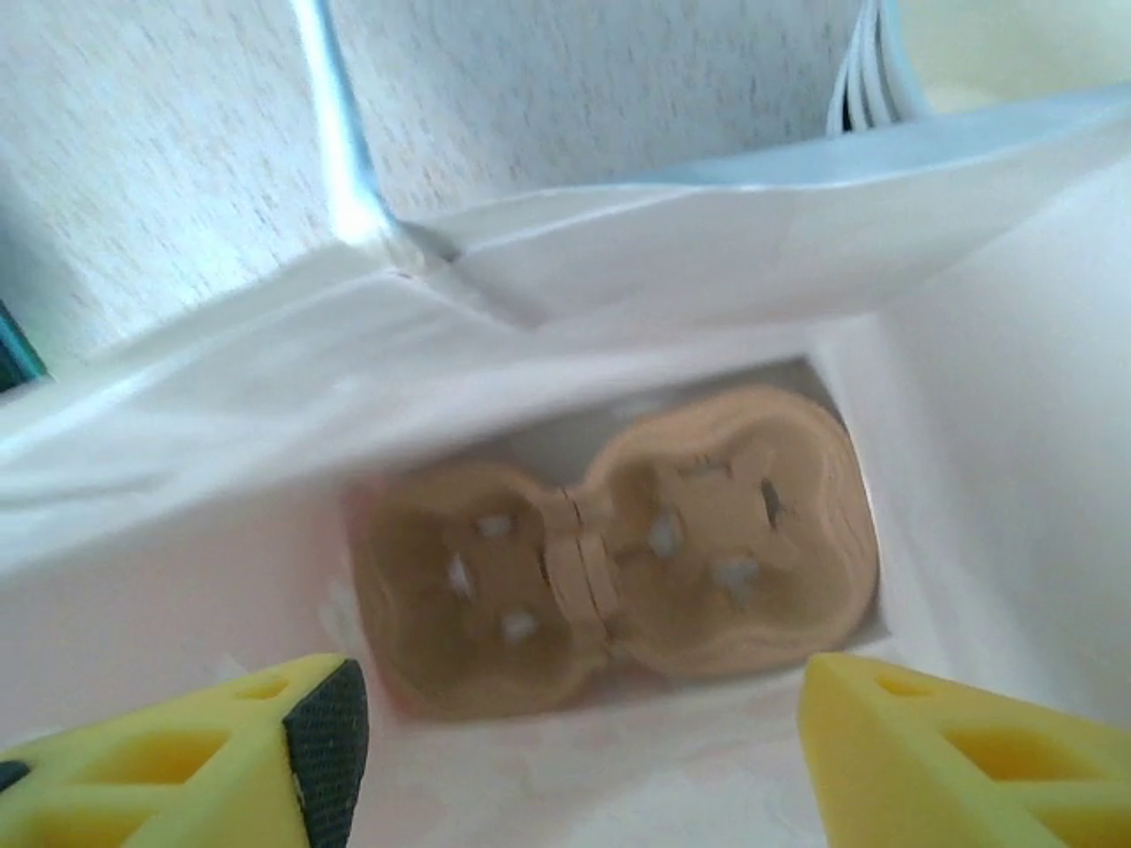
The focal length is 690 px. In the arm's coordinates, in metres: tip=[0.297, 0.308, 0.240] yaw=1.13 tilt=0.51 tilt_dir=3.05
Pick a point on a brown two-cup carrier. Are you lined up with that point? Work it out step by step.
Brown two-cup carrier: at (610, 548)
Where the gripper would land: (668, 517)
Offset right in the picture ≈ -0.021 m
Offset up in the picture ≈ -0.009 m
Picture right, in the arm's axes = (cos(yaw), sin(yaw)) = (cos(1.13), sin(1.13)) = (0.427, 0.904)
Picture up, in the arm's axes = (-sin(yaw), cos(yaw)) = (-0.904, 0.427)
Move = offset right × picture right + offset up × picture up = -0.021 × (0.427, 0.904) + (-0.009) × (-0.904, 0.427) = (-0.001, -0.023) m
New position = tip + move = (0.297, 0.308) + (-0.001, -0.023) = (0.296, 0.285) m
Length of the move = √((-0.001)² + (-0.023)²) = 0.023 m
Lined up (within 0.02 m)? 0.023 ≥ 0.02, so no
